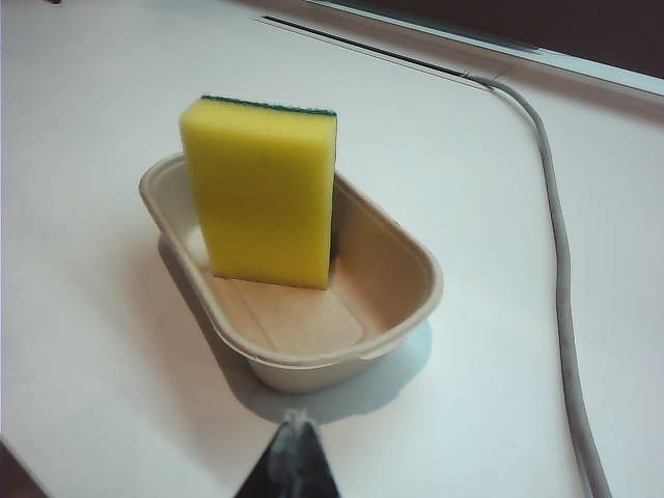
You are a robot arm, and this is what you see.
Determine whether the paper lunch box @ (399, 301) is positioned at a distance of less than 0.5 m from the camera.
Yes
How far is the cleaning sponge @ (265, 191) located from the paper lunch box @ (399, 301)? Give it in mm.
Roughly 93 mm in a straight line.
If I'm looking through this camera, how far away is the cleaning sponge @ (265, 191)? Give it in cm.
Its depth is about 23.0 cm.
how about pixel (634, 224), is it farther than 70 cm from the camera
No
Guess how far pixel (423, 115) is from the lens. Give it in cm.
Looks like 49.0 cm.
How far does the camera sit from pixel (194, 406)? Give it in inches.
I'd estimate 8.6 in.
